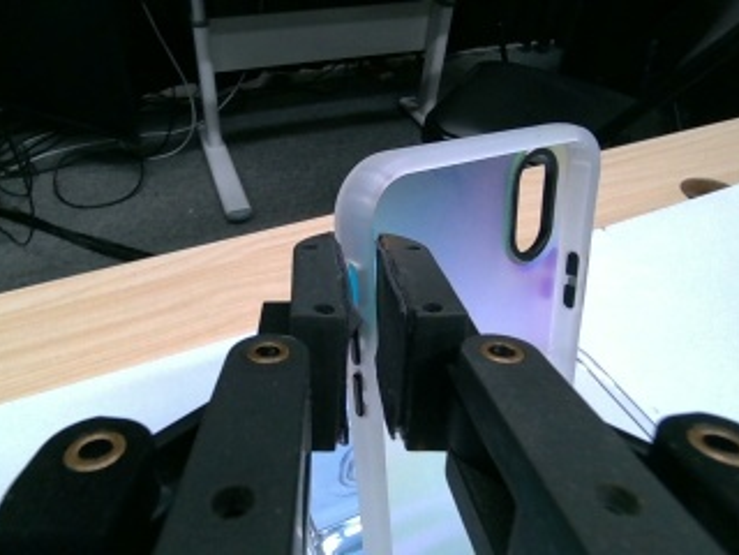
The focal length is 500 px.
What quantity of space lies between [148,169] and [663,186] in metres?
1.424

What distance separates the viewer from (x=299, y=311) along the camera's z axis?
82 mm

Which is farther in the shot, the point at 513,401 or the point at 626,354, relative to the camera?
the point at 626,354

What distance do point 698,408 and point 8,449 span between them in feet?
0.990

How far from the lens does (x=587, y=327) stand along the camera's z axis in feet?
0.892

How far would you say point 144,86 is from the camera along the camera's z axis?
165.6 centimetres

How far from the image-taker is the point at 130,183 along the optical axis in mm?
1422

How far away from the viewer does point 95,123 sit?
1412 millimetres

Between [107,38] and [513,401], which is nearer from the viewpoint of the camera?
[513,401]

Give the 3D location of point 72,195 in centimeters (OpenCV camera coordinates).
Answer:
(-84.8, -23.5, 135.6)

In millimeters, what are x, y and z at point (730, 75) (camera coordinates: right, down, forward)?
(810, -456, 1199)

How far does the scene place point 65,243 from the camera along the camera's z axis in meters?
1.218

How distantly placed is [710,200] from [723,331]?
13.5 cm

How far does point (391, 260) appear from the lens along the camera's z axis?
0.328 feet

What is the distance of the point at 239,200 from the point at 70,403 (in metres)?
1.182

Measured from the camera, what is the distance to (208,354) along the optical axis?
0.771 feet

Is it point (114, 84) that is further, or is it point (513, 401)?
point (114, 84)
